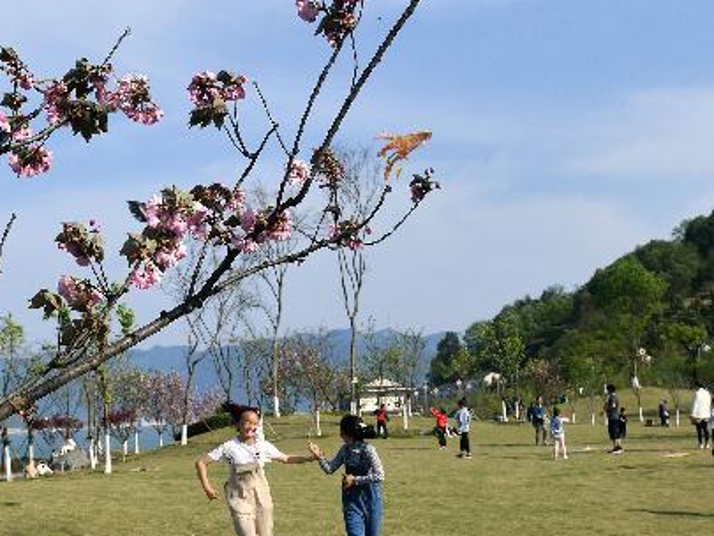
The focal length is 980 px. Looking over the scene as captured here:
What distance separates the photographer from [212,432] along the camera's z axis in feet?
161

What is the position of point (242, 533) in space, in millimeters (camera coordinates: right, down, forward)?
(-1285, 2973, 11121)

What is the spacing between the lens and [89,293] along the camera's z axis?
155 inches

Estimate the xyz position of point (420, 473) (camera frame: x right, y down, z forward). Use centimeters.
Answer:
(158, 511, 2465)

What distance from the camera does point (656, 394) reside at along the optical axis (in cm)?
6108

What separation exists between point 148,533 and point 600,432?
2771cm

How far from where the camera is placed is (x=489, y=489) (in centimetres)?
2092

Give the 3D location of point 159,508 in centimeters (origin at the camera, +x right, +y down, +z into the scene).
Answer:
(-369, 450, 1854)

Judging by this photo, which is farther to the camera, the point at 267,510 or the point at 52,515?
the point at 52,515

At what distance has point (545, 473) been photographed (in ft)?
79.1

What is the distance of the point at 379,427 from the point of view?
41.0 m

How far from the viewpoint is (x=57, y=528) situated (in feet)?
52.6

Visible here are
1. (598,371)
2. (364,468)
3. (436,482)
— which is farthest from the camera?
(598,371)

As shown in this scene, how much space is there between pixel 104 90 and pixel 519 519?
44.9 ft

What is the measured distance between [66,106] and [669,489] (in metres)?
18.3

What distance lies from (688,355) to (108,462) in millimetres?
52931

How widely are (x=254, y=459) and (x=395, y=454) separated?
2091 centimetres

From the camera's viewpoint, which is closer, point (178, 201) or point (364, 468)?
point (178, 201)

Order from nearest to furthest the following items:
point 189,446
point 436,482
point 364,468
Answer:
point 364,468, point 436,482, point 189,446

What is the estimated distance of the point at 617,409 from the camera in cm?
2921

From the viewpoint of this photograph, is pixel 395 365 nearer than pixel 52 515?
No

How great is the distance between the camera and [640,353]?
68.0 meters

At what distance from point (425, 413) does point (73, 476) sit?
3437cm
